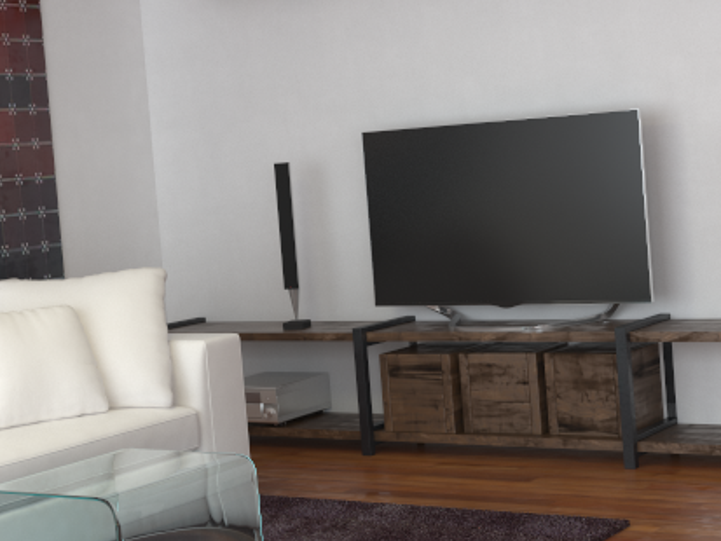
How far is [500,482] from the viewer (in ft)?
17.8

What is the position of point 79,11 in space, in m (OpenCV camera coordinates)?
(-1.21, -1.12, 6.79)

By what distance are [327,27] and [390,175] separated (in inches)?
30.3

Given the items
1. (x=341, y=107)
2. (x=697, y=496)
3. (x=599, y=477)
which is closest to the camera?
(x=697, y=496)

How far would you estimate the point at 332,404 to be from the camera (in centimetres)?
669

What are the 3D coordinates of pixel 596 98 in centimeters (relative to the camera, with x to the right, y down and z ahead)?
(89, -65, 579)

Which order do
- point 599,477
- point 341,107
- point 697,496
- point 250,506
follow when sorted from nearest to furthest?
point 250,506 < point 697,496 < point 599,477 < point 341,107

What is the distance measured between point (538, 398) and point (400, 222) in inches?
36.5

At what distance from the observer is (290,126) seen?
6660 millimetres

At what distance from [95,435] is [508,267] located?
5.83 feet

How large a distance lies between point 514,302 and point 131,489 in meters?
2.15

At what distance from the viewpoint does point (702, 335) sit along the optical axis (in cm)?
526

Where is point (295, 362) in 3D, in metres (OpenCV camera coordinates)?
(-0.28, 0.40, 6.78)

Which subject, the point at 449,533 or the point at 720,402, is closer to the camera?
the point at 449,533

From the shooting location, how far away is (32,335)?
5066 millimetres

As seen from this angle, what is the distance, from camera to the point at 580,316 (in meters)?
5.92

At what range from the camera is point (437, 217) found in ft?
19.8

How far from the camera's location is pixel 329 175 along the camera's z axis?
259 inches

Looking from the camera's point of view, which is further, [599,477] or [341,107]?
[341,107]

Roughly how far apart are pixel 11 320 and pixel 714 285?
96.8 inches

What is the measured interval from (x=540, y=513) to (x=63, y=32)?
3.17 meters

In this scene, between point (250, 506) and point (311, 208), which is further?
point (311, 208)

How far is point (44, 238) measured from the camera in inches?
260
